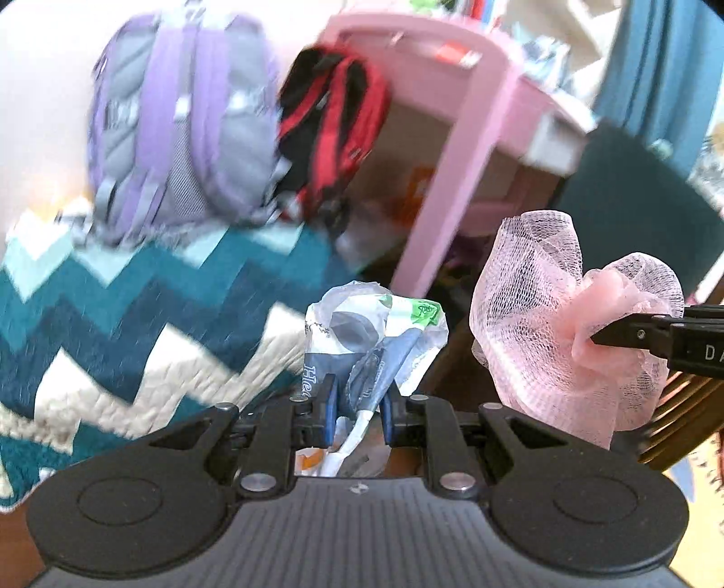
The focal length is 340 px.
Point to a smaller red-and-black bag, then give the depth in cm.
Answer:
(335, 121), 50.9 cm

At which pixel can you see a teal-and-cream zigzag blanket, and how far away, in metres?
(113, 326), 0.319 metres

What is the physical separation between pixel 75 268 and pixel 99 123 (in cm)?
23.2

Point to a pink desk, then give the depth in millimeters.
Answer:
(457, 149), 396 millimeters

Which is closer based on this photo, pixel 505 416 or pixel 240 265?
pixel 505 416

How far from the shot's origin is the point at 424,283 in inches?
20.29

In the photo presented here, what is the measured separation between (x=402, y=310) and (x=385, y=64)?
1.753 feet

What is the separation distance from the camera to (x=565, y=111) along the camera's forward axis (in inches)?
11.84

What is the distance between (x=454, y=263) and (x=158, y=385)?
2.083 feet

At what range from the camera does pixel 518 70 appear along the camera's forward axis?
306 mm

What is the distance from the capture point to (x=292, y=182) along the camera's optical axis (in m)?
0.533

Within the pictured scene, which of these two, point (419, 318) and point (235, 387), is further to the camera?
point (235, 387)

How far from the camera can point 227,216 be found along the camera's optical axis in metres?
0.506

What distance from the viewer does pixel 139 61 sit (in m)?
0.340

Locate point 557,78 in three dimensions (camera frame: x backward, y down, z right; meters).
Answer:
(-0.401, -0.371, 0.333)

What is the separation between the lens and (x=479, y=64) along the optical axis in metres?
0.326

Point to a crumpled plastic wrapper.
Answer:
(375, 329)

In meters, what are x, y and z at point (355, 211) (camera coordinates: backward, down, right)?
(-0.876, -0.233, -0.006)

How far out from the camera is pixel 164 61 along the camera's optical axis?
35.4 cm

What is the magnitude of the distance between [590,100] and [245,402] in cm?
155.6

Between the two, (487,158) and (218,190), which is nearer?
(487,158)
